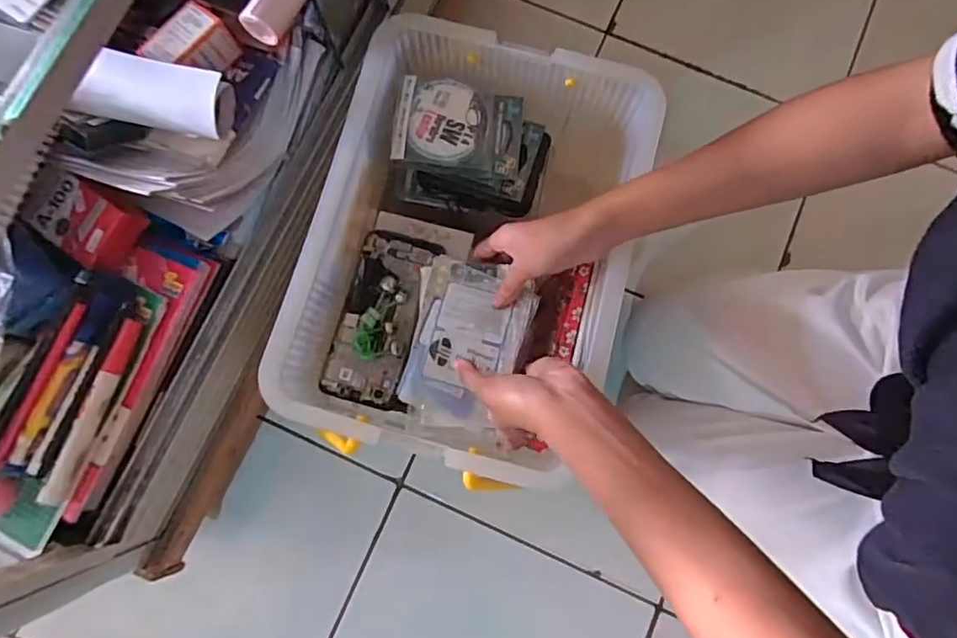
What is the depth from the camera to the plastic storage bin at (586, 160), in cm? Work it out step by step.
Edge pixels: (569, 50), (451, 469)
Real size across the view ≈ 39.0 cm
Apparent size = √((569 − 451)² + (469 − 50)²) = 435 px
Focal length ≈ 590 px
Depth = focal length × real size / apparent size = 590 × 39.0 / 435 = 52.9 cm
